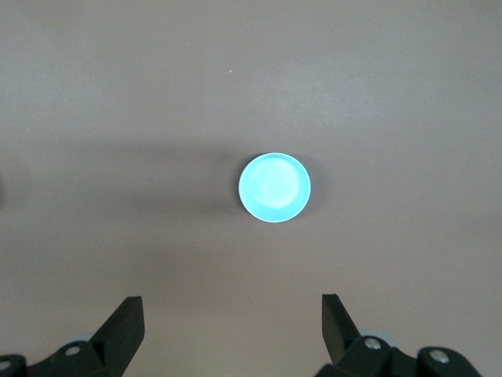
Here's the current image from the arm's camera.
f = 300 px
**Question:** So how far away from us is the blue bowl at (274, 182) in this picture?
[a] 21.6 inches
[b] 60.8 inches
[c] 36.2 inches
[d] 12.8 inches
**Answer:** [a] 21.6 inches

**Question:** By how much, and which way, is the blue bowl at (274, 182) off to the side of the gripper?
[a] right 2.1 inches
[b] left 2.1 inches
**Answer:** [a] right 2.1 inches

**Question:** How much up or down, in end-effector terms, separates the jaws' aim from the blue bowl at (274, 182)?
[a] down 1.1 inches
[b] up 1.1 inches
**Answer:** [b] up 1.1 inches

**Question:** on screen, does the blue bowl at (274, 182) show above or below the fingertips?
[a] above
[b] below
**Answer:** [a] above

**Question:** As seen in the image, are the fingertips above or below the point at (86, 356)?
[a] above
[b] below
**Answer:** [a] above

